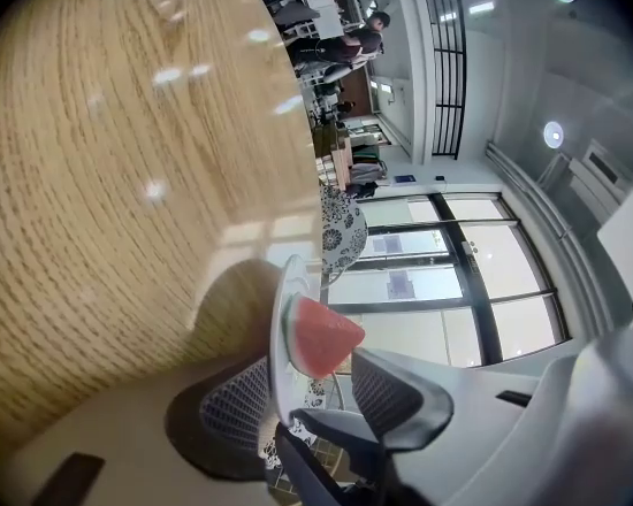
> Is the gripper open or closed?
It is open.
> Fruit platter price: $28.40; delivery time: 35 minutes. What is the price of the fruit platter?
The fruit platter costs $28.40.
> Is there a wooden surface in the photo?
Yes, there is.
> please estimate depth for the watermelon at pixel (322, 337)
0.13 metres
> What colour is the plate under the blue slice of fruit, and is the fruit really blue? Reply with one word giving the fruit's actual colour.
Red
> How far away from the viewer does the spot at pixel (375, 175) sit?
3.26 metres
